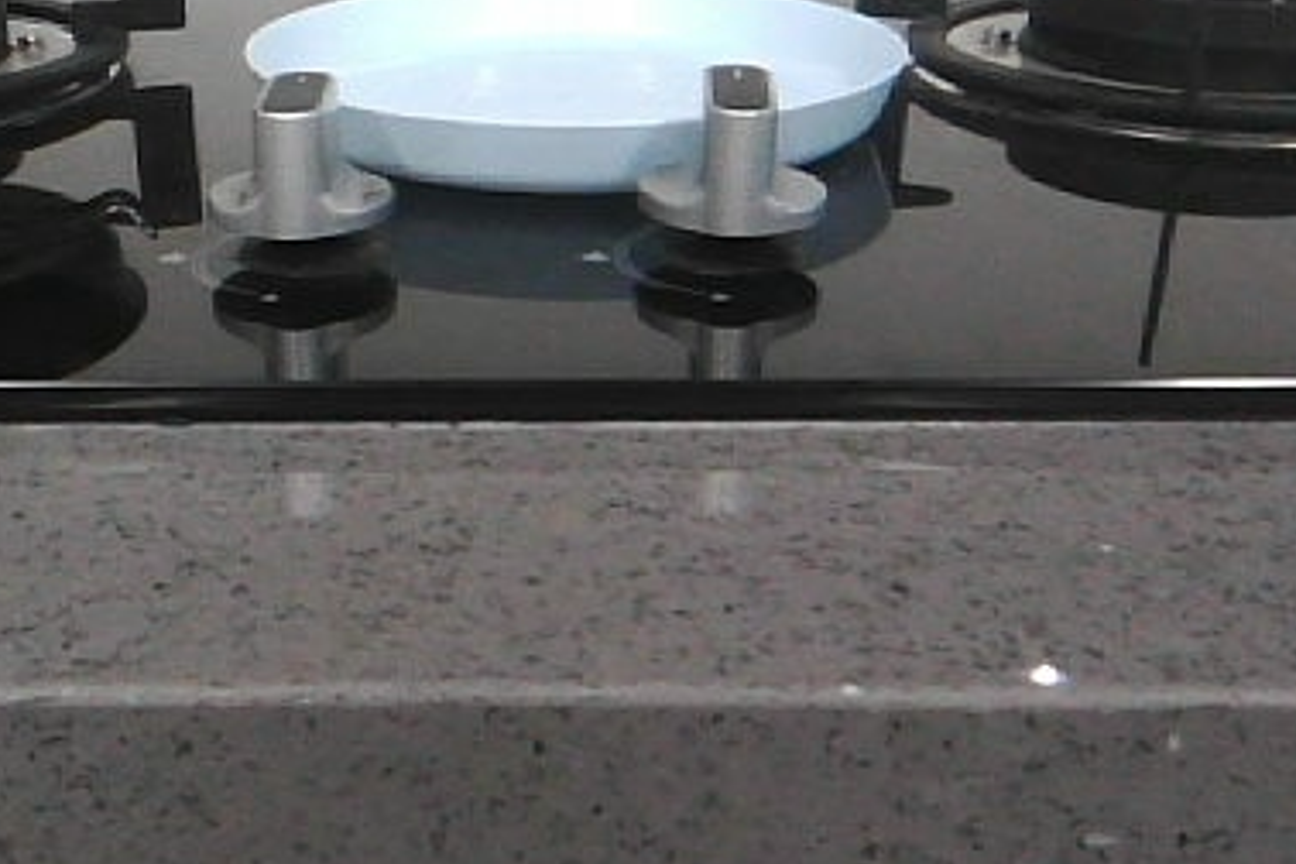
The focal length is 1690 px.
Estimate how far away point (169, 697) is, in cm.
23.5
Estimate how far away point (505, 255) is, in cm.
40.9
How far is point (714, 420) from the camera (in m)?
0.31
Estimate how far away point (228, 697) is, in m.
0.23
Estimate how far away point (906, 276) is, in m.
0.84
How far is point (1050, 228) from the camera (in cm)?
82.9
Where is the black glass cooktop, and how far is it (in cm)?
(958, 269), 83.5 cm
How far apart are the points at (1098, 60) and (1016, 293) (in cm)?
35.9
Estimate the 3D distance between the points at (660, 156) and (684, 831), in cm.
19.6
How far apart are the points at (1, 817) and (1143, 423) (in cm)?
21.1
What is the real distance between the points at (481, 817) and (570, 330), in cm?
62.8
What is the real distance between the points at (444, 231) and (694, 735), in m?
0.20
